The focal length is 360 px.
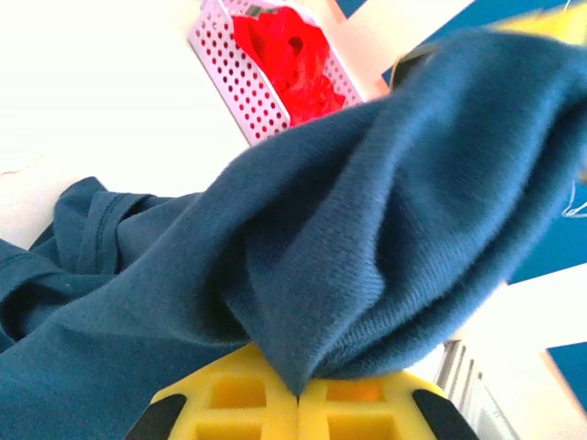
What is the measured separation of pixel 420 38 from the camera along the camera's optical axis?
0.562 m

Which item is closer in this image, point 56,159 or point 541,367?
point 56,159

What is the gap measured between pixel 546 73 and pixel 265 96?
41.2 cm

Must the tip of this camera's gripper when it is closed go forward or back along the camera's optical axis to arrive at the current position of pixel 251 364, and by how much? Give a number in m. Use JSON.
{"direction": "back", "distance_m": 0.019}

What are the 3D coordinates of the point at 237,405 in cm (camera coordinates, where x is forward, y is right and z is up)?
(7.0, -1.1, -3.7)

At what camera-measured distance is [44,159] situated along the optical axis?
30.2 centimetres

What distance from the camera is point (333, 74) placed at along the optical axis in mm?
638

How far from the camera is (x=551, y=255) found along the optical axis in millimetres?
554

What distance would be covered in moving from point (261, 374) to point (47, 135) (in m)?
0.334

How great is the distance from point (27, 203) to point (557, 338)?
74.3 cm

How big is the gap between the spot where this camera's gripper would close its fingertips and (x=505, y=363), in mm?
713

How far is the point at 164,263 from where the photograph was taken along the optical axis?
0.247 ft

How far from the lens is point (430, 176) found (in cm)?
6.3

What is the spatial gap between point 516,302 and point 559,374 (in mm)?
143

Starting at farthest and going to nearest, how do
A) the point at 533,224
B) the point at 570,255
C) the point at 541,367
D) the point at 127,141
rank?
the point at 541,367 > the point at 570,255 > the point at 127,141 > the point at 533,224

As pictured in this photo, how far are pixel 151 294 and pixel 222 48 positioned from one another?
0.455 metres

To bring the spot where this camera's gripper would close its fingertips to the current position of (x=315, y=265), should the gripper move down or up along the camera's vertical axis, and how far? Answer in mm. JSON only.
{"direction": "up", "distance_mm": 27}

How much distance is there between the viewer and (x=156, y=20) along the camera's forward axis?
1.534ft

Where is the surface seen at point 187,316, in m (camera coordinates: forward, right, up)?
(0.076, -0.023, -0.021)

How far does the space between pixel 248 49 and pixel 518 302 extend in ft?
1.907

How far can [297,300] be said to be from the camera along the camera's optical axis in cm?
6.2

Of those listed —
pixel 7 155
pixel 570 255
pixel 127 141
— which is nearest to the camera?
pixel 7 155

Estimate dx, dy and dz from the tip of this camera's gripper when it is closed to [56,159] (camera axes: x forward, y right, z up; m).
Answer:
(0.214, -0.206, 0.086)

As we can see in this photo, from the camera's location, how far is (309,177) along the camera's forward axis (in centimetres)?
6.8

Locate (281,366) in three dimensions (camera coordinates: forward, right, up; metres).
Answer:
(0.066, -0.002, -0.027)

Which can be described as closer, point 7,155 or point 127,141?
point 7,155
